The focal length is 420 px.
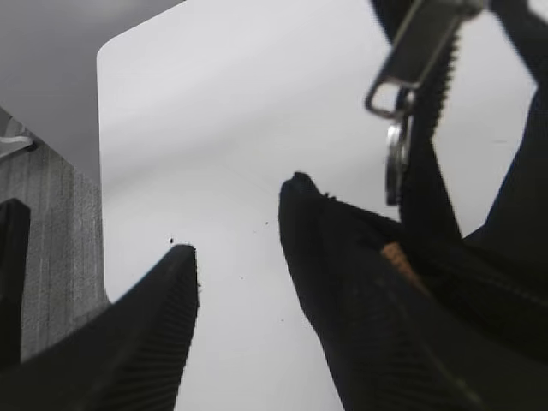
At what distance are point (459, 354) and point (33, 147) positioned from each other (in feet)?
6.750

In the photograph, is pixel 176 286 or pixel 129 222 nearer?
pixel 176 286

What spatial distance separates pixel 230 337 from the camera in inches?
12.26

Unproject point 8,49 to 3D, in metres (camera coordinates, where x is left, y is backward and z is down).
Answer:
(0.404, -0.638, -0.212)

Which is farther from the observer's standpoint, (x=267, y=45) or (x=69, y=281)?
(x=69, y=281)

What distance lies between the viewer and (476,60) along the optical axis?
355 mm

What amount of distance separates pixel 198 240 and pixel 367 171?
15.8 centimetres

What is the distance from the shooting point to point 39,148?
179.6 cm

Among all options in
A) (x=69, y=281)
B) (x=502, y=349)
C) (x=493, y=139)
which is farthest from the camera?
(x=69, y=281)

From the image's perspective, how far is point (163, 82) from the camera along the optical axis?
0.514 metres

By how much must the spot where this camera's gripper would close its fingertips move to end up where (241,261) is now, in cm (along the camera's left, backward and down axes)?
(2.7, -22.1, 3.3)

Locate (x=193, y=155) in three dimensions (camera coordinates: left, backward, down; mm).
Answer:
(85, -431, -36)

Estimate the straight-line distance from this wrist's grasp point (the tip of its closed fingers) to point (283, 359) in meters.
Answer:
0.190

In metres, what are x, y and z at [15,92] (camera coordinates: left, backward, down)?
(0.429, -0.698, -0.162)

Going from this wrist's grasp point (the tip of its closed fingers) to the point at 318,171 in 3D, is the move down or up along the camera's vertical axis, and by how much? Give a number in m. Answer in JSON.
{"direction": "up", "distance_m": 0.041}

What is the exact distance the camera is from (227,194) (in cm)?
38.7

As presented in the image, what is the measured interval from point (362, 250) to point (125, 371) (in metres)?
0.065

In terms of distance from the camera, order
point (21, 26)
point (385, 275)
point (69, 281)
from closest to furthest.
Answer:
1. point (385, 275)
2. point (21, 26)
3. point (69, 281)

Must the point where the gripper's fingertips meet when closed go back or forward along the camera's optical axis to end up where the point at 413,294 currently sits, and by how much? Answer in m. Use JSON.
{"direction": "back", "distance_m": 0.033}

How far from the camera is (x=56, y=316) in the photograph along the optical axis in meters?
1.294

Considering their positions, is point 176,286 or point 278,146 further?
point 278,146

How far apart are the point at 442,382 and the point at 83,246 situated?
150.2cm

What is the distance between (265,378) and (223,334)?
1.87 inches

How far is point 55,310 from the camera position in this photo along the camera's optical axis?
131.0cm

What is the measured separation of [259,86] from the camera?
0.445 m

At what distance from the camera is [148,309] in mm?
84

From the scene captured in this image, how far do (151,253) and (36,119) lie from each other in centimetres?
50.7
